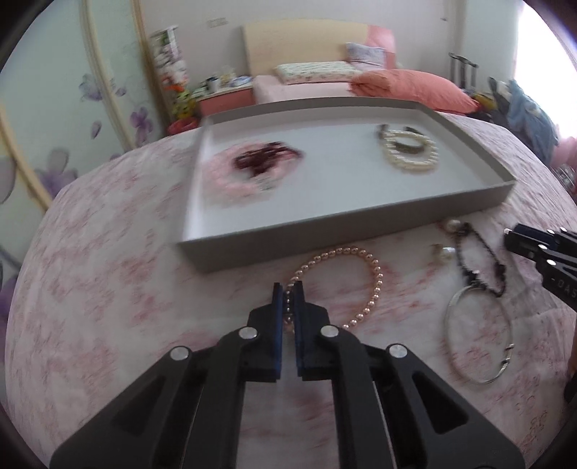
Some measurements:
Q: Estimate how far from the lens the surface at x=277, y=105 is.
A: 9.9 inches
Q: Estimate how far from the lens the surface at x=246, y=46 is.
A: 53.9 inches
Q: Estimate how far from the lens the surface at x=179, y=132 is.
A: 59.6 inches
Q: Estimate how far from the lens the surface at x=208, y=244 is.
A: 4.6 inches
Q: Estimate how far from the lens the surface at x=139, y=153 is.
A: 11.0 inches
Q: Estimate how far from the lens the surface at x=450, y=251 is.
A: 4.9 inches
Q: Tell me the distance from the camera to the surface at x=388, y=153.
A: 8.2 inches
Q: Determine the distance from the surface at x=450, y=251 to the surface at x=277, y=105.
A: 10.0 inches
